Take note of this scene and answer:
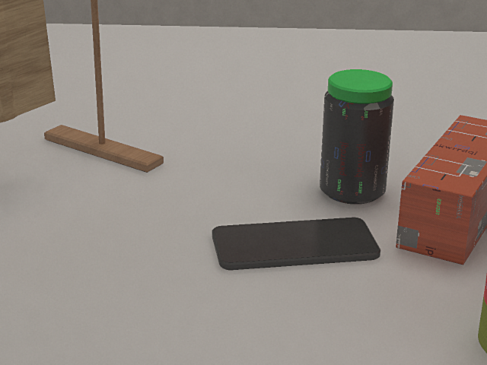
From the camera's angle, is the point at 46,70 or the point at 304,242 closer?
the point at 304,242

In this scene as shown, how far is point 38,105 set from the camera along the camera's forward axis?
99.5 cm

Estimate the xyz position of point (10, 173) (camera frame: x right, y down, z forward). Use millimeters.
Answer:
(-263, -10, 1071)

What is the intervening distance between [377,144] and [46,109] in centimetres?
48.0

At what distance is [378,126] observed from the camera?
97.5 centimetres

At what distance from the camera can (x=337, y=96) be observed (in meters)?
0.971

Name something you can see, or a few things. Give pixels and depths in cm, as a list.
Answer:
- phone (294,243): 92.2 cm
- box (447,195): 88.4 cm

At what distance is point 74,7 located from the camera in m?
4.382

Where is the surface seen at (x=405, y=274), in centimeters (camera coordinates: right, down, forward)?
(15.1, 8.6, 88.9)

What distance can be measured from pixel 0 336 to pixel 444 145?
478mm

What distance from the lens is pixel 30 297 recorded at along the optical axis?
2.773 feet

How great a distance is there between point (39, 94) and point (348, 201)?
34.4 centimetres

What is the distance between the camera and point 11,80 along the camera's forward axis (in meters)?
0.956

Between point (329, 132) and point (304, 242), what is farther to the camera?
point (329, 132)

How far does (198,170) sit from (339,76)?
20.2cm

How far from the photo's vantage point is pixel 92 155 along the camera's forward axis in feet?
3.669

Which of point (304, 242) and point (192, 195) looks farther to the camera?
point (192, 195)

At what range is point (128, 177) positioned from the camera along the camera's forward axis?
1.067 metres
